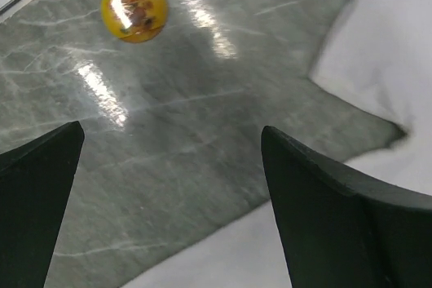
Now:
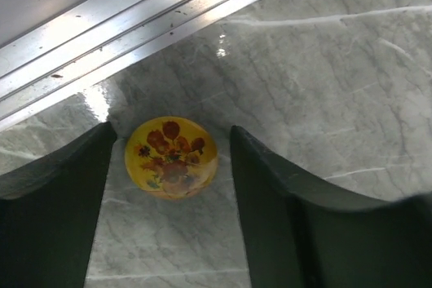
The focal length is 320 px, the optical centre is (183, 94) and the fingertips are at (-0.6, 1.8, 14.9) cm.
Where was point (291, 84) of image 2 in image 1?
out of view
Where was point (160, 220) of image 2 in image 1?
[140, 62]
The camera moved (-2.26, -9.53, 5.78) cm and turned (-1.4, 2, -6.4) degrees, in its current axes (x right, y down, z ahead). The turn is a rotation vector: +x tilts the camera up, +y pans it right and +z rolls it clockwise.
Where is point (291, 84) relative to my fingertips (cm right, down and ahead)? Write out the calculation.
In image 1: out of view, so can't triangulate
Depth by eye ≈ 14.9 cm
Right of the camera = (x - centre x) × depth / focal length = (291 - 183) × 14.9 / 320 = 5.0 cm
Down from the camera = (y - centre y) × depth / focal length = (84 - 94) × 14.9 / 320 = -0.5 cm
Offset = (right, down, depth) - fingertips = (5.0, -0.5, 14.9) - (-0.6, 1.8, 14.9) = (5.6, -2.3, 0.0) cm
Would closing now pinch that exact spot? no
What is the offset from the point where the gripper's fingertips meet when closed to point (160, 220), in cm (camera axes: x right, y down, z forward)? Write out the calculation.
In image 1: (140, 62)
Lens distortion: small
Corrected for the turn = (140, 62) rotated by (1.4, -2, 6.4) degrees = (133, 49)
Parallax in y = 49 - 220 = -171 px
Pixels from centre = 49 - 94 = -45 px
Depth = (focal length × move down - pixels from centre × move ahead) / parallax = (320 × (-9.53) - (-45) × 5.78) / (-171) = (-3049.6 - (-260.1)) / (-171) = -2789.5 / (-171) = 16.3 cm
Right of the camera = (x - centre x) × depth / focal length = (160 - 183) × 16.3 / 320 = -1.2 cm
Down from the camera = (y - centre y) × depth / focal length = (220 - 94) × 16.3 / 320 = 6.4 cm
Offset = (right, down, depth) - fingertips = (-1.2, 6.4, 16.3) - (-0.6, 1.8, 14.9) = (-0.6, 4.6, 1.4) cm
Would closing now pinch that exact spot? no
